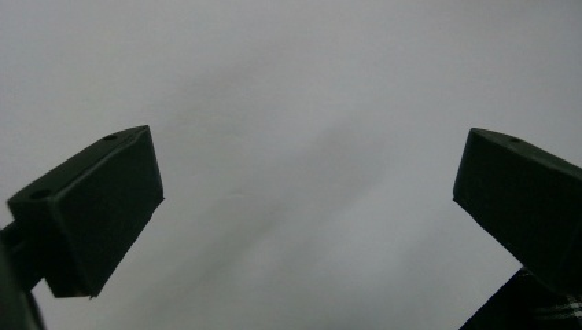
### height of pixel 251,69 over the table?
Roughly 0.0 cm.

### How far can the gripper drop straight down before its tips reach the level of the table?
Roughly 5.9 cm.

